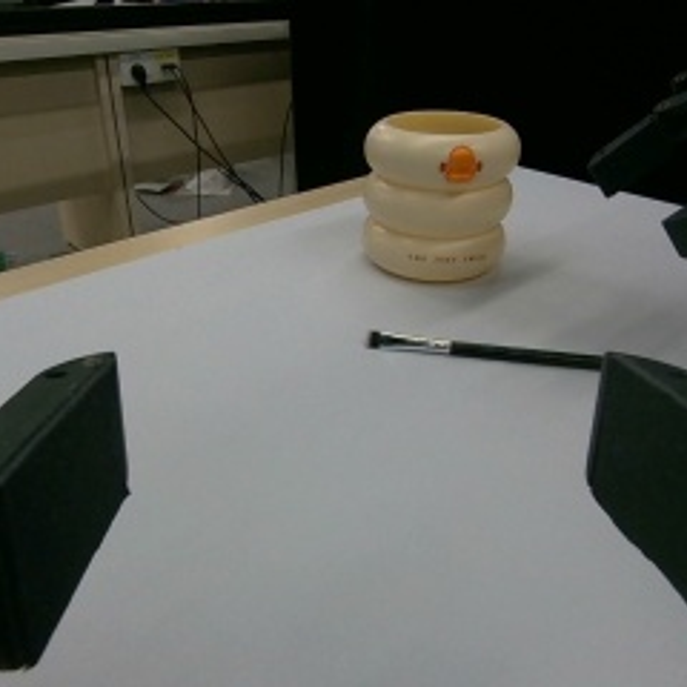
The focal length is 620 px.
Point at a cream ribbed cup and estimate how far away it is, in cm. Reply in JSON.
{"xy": [442, 196], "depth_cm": 39.7}
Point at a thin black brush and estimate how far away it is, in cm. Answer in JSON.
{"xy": [482, 350], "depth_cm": 35.4}
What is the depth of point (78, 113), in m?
1.75
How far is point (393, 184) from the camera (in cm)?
41.2
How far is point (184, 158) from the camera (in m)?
2.02
